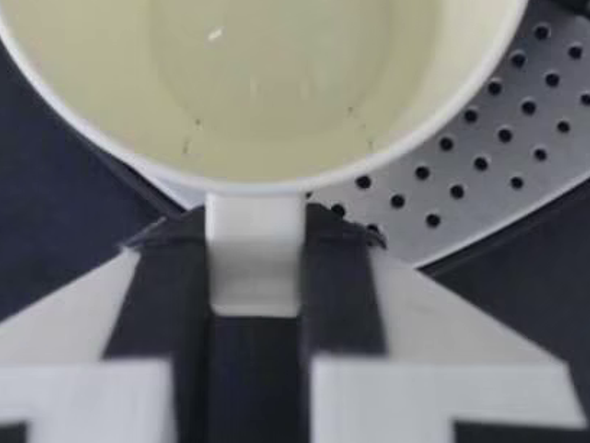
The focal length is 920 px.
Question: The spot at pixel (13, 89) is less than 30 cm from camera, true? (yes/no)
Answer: yes

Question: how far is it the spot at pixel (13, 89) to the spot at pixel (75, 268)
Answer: 5.3 cm

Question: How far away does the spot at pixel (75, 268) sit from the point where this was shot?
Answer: 24.6 cm

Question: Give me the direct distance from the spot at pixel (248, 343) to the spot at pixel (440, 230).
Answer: 6.3 cm

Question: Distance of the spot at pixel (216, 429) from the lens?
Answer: 24.1 cm

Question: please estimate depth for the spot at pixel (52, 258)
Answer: 24.6 cm

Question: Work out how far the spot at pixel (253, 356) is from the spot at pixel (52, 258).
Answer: 6.0 cm

